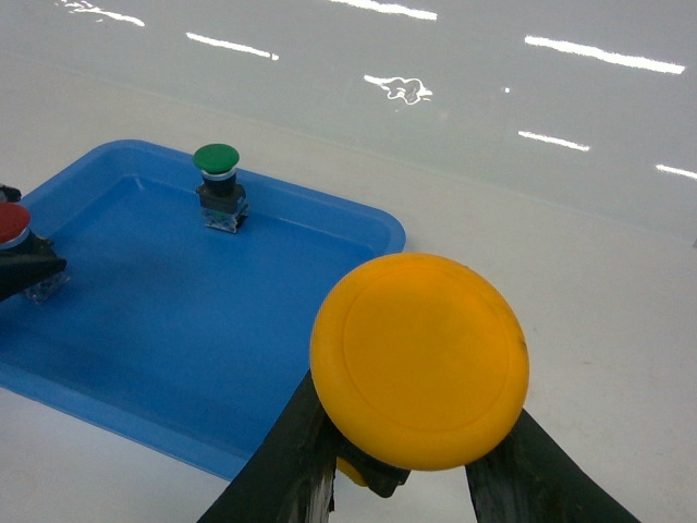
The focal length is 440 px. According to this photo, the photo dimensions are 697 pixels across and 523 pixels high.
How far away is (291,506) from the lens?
6.1cm

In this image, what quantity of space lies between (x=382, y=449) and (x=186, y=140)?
20.92 inches

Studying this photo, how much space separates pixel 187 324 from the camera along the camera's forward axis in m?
0.342

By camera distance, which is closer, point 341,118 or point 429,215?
point 429,215

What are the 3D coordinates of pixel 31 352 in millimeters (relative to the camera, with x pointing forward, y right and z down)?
(313, -234, 58)

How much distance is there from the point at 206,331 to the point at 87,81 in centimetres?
47.3

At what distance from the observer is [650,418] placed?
33.2 centimetres

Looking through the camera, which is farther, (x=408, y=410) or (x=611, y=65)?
(x=611, y=65)

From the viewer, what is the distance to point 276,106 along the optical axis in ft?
1.836

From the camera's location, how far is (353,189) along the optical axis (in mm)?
484

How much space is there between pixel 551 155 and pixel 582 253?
123mm

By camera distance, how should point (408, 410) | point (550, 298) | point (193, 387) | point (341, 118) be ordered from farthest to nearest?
point (341, 118)
point (550, 298)
point (193, 387)
point (408, 410)

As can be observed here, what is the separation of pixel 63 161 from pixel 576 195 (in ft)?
1.884

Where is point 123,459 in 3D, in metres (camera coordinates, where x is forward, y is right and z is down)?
(0.272, -0.145, 0.117)

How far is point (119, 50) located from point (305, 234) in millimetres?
417

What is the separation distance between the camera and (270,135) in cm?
54.6

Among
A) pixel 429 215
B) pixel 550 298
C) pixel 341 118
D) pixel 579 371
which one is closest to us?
pixel 579 371

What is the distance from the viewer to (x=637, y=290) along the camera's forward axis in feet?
1.391

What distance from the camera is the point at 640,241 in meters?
0.477

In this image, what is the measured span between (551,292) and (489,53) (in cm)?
26.9

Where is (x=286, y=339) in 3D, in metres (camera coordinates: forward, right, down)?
(0.342, -0.054, 0.053)

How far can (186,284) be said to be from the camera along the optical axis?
1.207 feet

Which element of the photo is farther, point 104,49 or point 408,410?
point 104,49
